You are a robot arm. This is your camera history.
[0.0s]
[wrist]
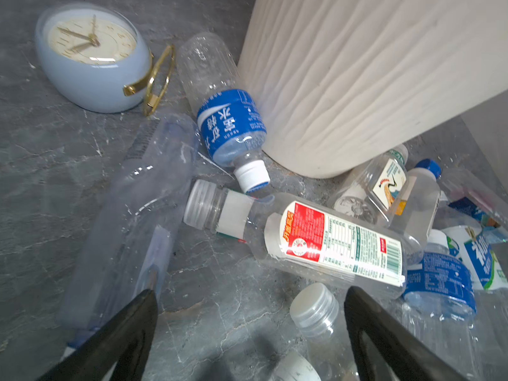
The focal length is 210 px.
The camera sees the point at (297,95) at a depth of 19.0 cm.
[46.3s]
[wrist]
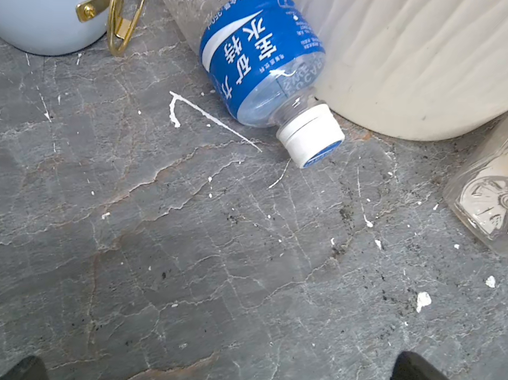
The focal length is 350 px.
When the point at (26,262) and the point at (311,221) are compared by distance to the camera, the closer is the point at (26,262).
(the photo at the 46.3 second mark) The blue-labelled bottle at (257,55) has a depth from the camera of 17.9 cm.
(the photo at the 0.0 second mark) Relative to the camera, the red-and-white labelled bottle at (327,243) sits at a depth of 18.2 cm.
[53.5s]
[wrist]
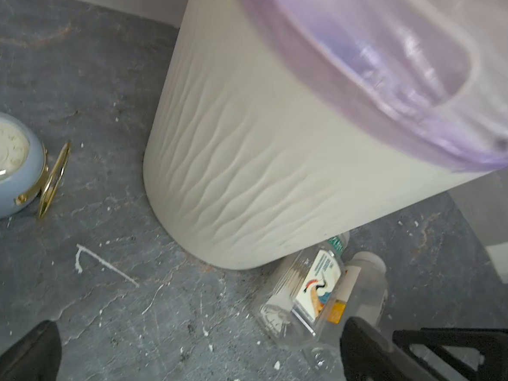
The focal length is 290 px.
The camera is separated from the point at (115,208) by 29.2 cm.
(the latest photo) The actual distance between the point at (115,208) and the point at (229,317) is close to 16.3 cm.
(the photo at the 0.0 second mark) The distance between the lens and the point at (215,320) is 18.9 cm.
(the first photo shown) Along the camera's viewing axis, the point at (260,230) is 18.2 cm out.
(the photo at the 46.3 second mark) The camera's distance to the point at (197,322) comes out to 18.4 cm.
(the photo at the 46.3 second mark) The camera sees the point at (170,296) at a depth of 18.5 cm.
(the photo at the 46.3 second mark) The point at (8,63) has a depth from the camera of 20.3 cm.
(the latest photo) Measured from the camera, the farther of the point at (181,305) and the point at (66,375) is the point at (181,305).
